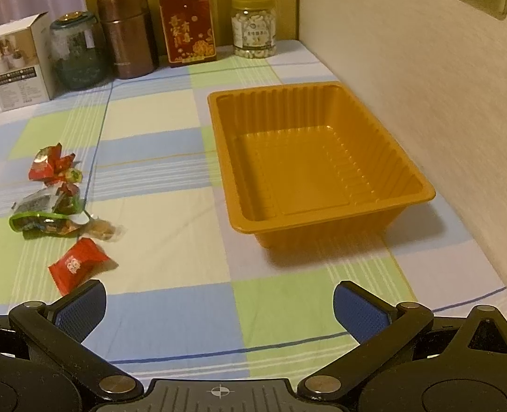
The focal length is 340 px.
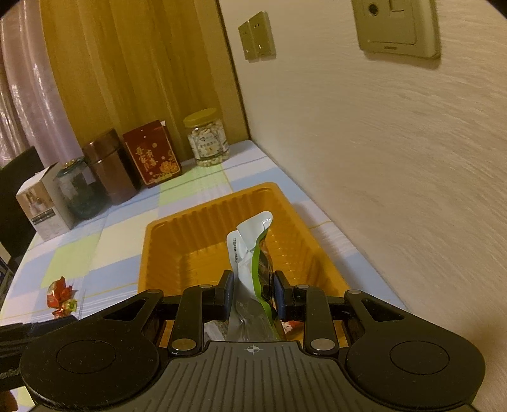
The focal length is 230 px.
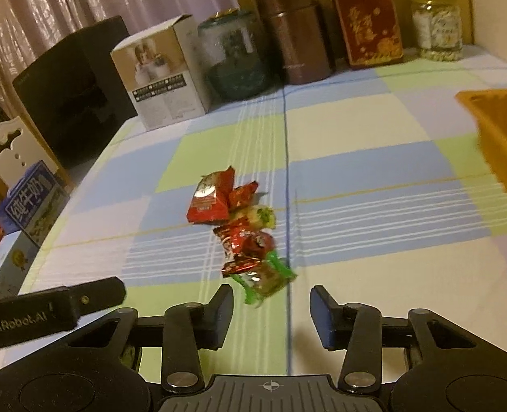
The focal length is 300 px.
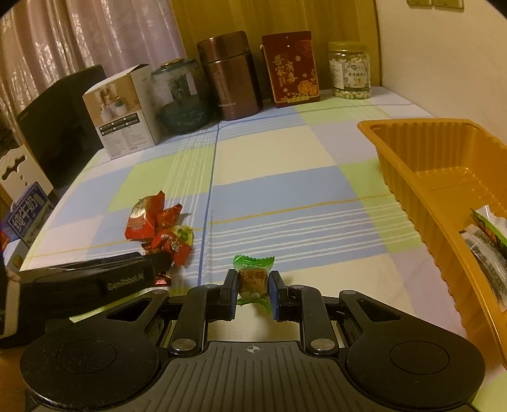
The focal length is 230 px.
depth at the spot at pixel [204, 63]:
414 mm
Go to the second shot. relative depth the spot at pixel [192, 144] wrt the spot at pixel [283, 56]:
282 mm
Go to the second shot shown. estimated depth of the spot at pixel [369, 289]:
256 mm
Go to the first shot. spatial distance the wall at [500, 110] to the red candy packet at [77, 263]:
473 mm
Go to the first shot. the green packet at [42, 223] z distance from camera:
371 mm
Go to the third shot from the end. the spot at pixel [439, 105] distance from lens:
112 mm
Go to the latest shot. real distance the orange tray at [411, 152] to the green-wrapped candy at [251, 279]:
246 mm
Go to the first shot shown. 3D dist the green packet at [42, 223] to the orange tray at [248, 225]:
257 mm
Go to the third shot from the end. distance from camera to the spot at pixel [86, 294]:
347 mm
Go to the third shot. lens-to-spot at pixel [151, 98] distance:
518 mm
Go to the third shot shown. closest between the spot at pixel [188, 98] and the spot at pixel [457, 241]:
the spot at pixel [457, 241]
